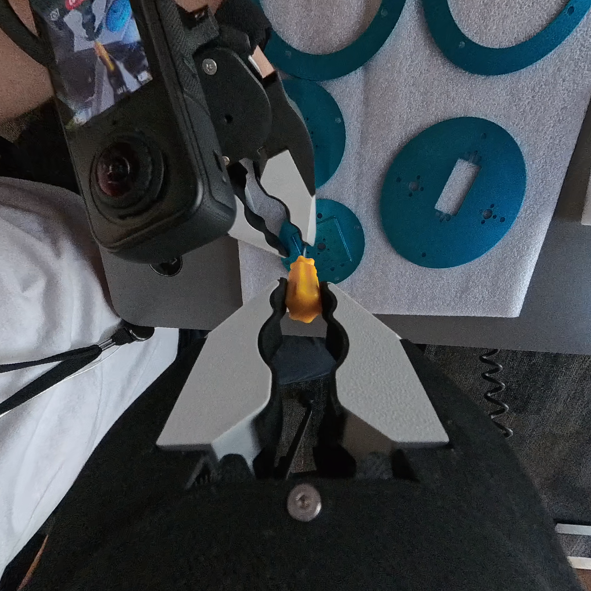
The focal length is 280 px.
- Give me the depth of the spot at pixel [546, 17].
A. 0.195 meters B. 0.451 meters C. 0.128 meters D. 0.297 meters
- A
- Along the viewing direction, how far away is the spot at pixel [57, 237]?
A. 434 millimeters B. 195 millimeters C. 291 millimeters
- C
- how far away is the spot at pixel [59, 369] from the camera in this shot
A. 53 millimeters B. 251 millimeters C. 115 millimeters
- B
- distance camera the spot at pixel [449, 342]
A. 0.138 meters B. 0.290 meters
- B
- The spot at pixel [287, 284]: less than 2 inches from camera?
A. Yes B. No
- B
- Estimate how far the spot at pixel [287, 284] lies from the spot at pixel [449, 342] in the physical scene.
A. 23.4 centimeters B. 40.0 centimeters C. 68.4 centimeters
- A
